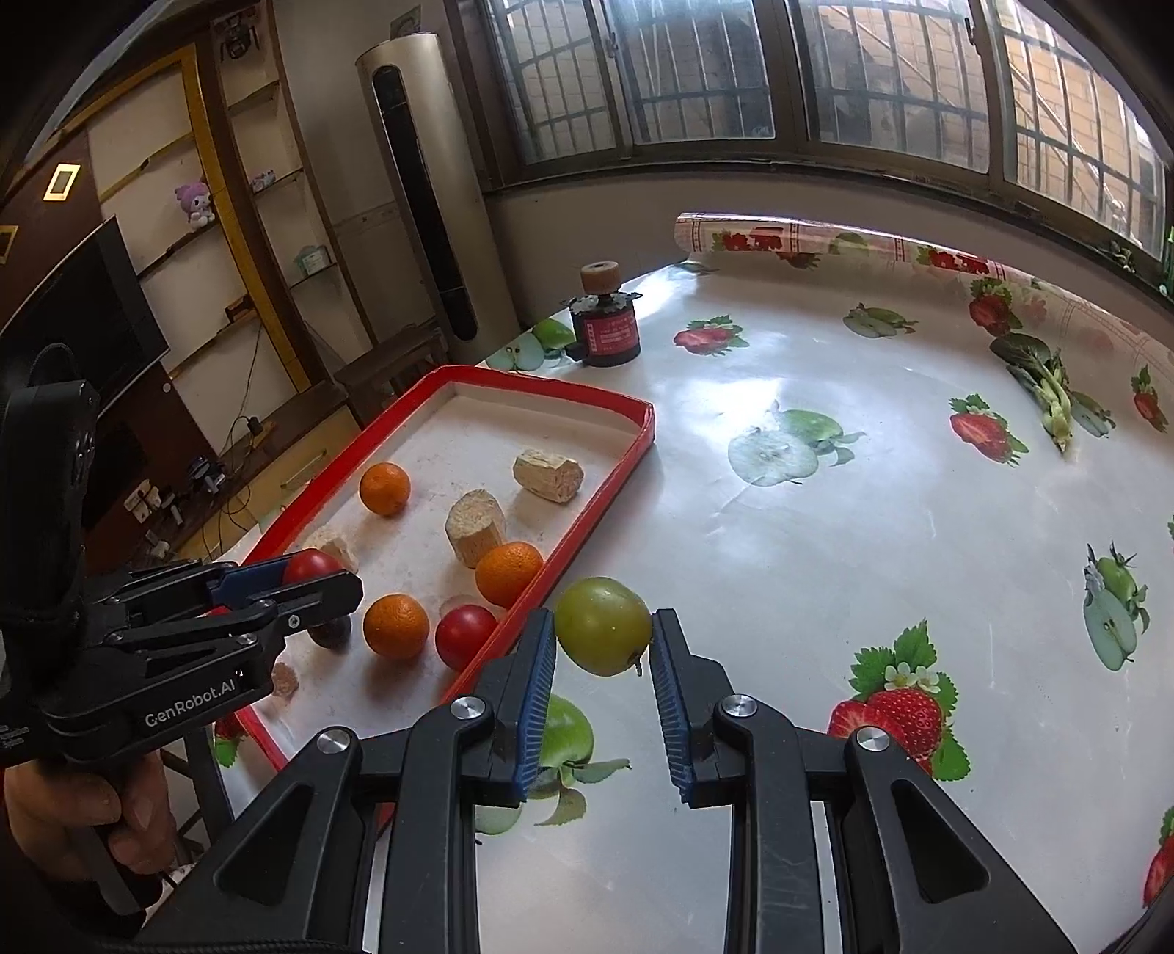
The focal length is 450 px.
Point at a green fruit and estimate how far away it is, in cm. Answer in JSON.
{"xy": [601, 621], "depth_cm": 11.3}
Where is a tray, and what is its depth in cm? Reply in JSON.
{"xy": [458, 432], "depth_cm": 34.3}
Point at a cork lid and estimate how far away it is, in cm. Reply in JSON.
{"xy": [601, 276], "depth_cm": 34.3}
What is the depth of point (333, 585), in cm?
16.0
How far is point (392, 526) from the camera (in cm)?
28.4
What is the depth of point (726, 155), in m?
1.096
